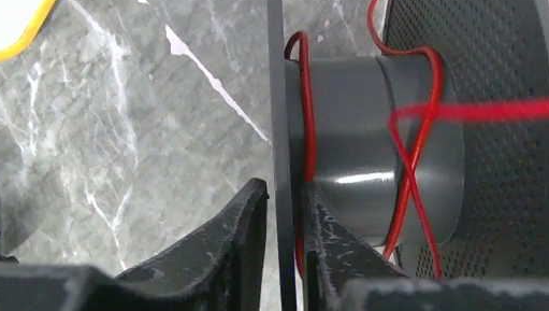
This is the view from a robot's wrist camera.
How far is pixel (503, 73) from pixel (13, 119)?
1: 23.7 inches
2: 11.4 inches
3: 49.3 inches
2
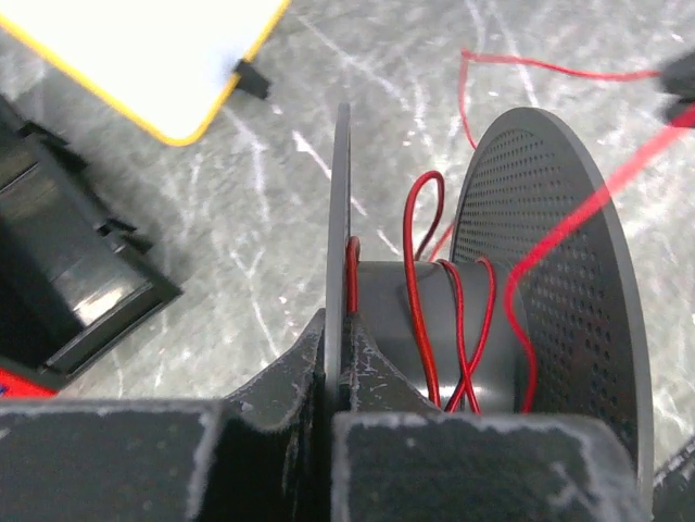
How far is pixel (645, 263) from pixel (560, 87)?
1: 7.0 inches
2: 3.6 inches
1
